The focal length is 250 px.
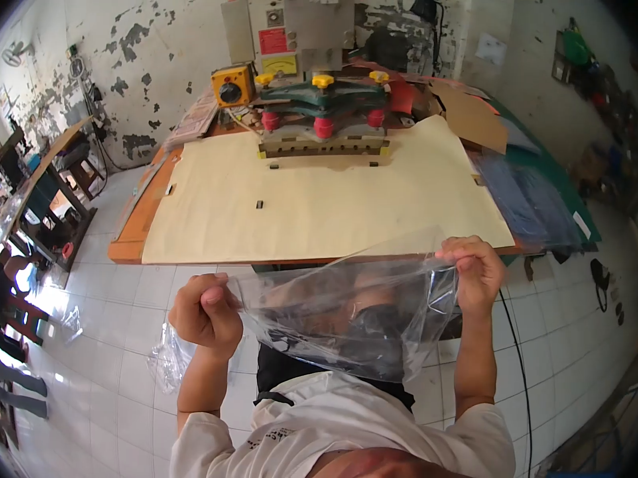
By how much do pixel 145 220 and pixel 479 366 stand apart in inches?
32.68

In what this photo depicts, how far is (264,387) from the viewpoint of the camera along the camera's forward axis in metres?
0.571

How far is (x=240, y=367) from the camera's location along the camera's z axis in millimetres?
1157

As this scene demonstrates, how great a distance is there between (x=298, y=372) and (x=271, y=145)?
533 millimetres

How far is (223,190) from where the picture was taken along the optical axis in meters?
0.593

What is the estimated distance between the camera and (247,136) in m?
0.740

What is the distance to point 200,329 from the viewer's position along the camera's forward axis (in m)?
0.197

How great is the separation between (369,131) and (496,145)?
0.512 metres

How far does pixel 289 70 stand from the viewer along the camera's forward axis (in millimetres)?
626

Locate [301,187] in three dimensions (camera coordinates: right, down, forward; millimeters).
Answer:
(-42, -123, 585)

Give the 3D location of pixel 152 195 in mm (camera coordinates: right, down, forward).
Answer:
(-500, -134, 615)

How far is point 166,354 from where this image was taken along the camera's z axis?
1096 mm

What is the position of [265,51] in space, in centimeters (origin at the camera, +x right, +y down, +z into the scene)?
(-15.3, -56.0, 56.6)

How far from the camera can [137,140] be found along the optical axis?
86.86 inches

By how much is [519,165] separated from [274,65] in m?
0.901

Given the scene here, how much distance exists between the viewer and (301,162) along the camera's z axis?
0.647 metres
